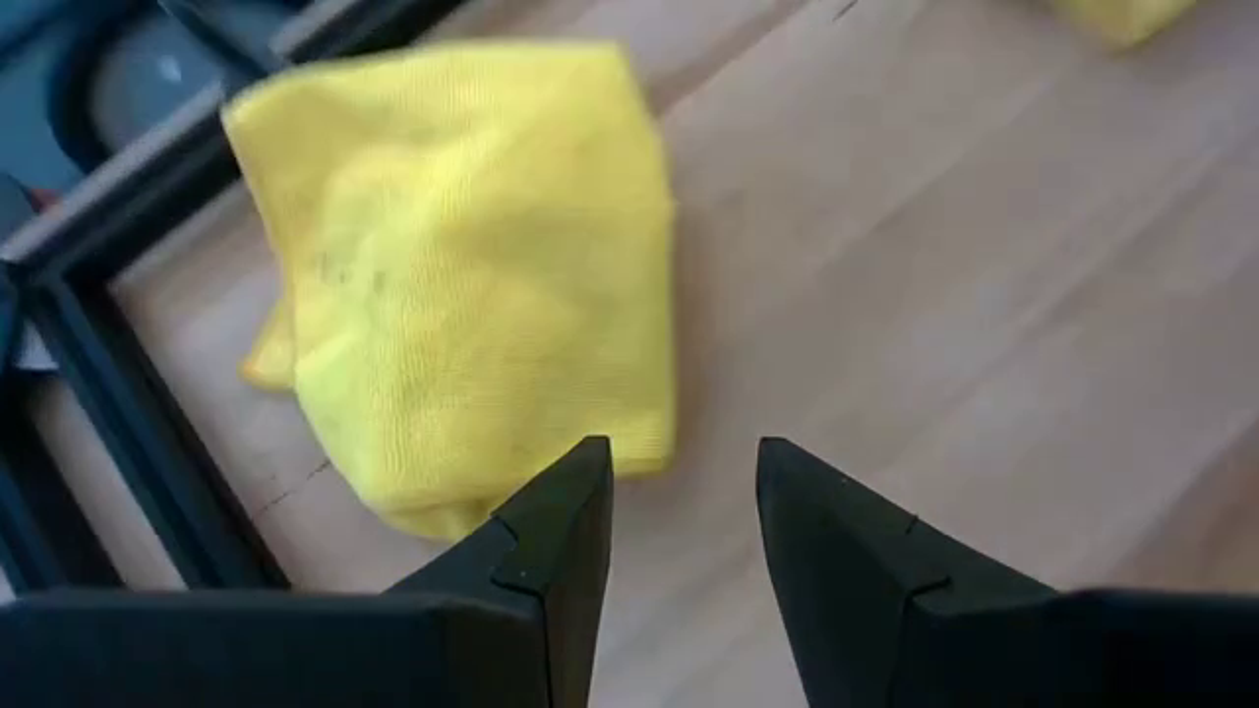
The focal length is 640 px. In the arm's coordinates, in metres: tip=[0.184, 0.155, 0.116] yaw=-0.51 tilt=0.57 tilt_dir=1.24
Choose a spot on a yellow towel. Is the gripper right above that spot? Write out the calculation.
Yellow towel: at (453, 166)
Spot straight below the gripper: (703, 485)
Offset right in the picture ≈ -0.080 m
Offset up in the picture ≈ 0.106 m
Picture right, in the arm's axes = (cos(yaw), sin(yaw)) = (cos(-0.51), sin(-0.51)) = (0.873, -0.488)
Picture up, in the arm's axes = (-sin(yaw), cos(yaw)) = (0.488, 0.873)
Move = offset right × picture right + offset up × picture up = -0.080 × (0.873, -0.488) + 0.106 × (0.488, 0.873) = (-0.018, 0.132) m
Target = tip + move = (0.184, 0.155) + (-0.018, 0.132) = (0.166, 0.287) m
Distance to move = √((-0.018)² + 0.132²) = 0.133 m
Lined up (within 0.02 m)? 0.133 ≥ 0.02, so no
